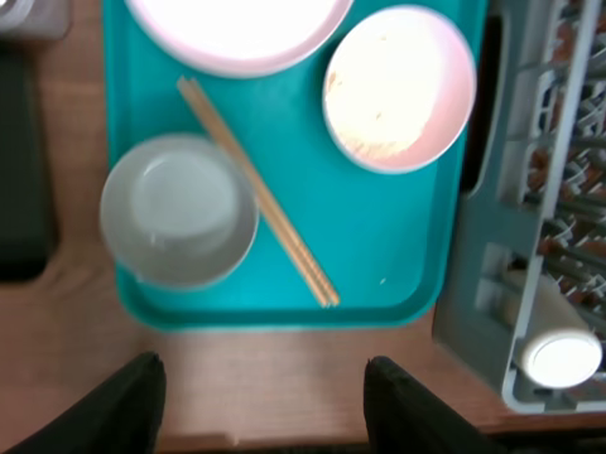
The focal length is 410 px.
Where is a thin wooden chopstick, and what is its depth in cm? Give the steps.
Position in the image: (325, 294)
Endpoints: (184, 79), (332, 304)
Apparent span = sqrt((332 - 184)**2 + (304 - 79)**2) = 269 px
Actual span ~ 24.1 cm
Distance = focal length * actual span / apparent span = 410 * 24.1 / 269 = 36.7 cm
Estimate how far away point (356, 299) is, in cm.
40.0
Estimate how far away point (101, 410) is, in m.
0.07
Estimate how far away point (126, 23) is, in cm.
31.9
